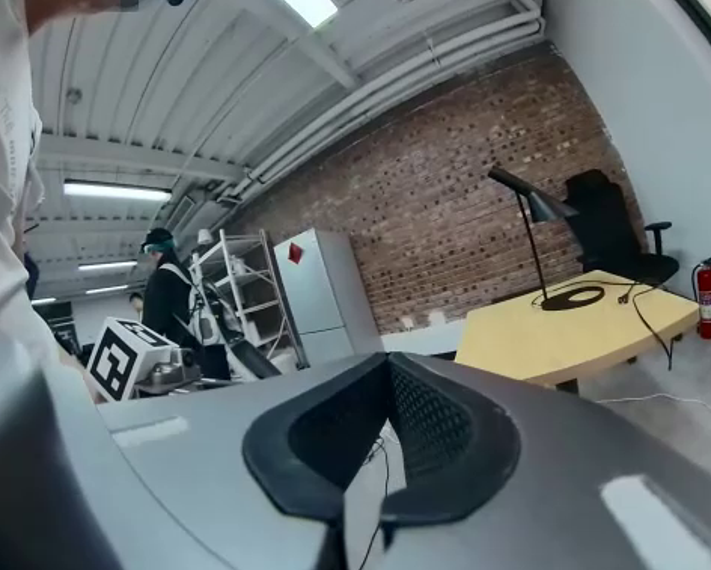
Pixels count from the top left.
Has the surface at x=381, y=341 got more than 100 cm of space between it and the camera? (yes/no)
yes
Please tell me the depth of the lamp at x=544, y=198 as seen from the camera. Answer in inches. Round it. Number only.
21
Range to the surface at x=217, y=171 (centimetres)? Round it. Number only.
251
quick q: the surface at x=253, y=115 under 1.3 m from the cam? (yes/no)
no
